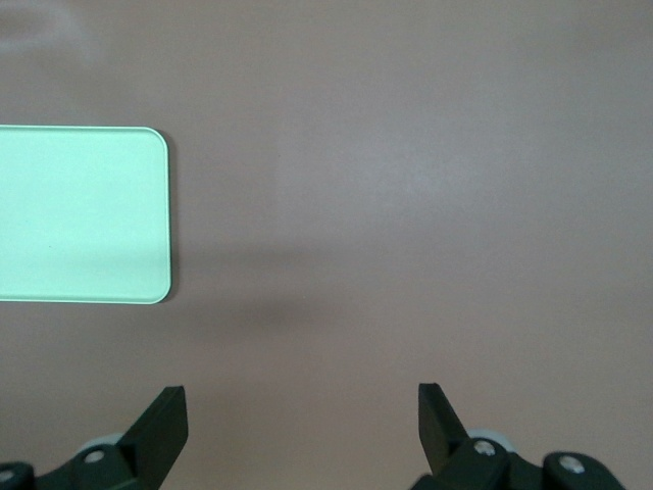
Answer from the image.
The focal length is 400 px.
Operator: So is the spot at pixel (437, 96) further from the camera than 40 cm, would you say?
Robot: yes
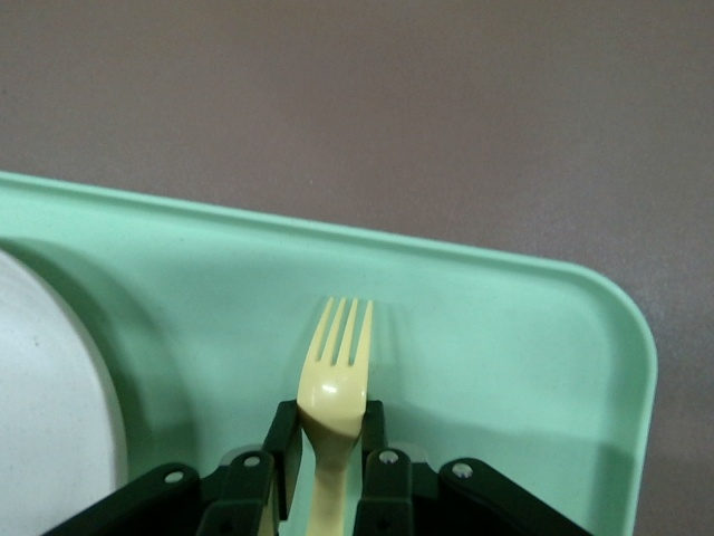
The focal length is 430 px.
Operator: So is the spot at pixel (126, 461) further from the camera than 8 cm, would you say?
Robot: yes
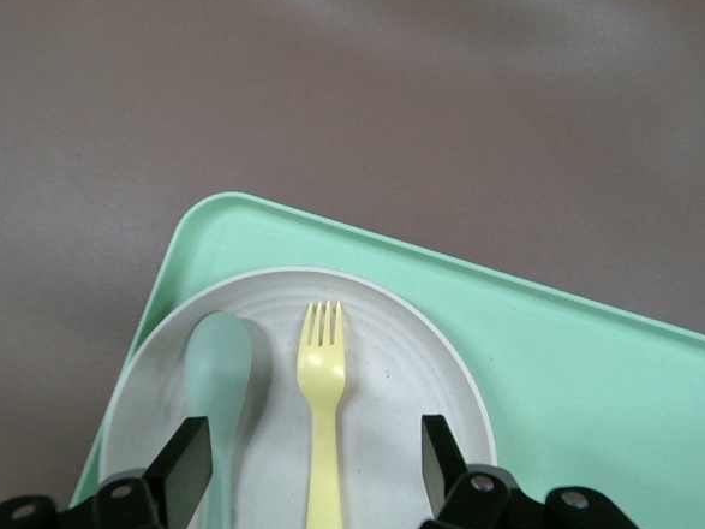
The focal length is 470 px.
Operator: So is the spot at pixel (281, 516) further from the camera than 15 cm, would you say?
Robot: yes
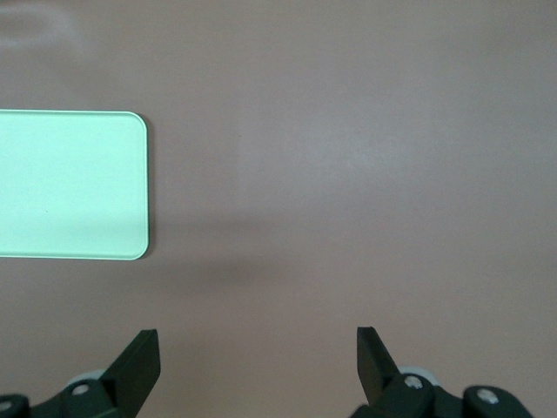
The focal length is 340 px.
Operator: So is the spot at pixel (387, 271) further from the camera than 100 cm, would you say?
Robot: no
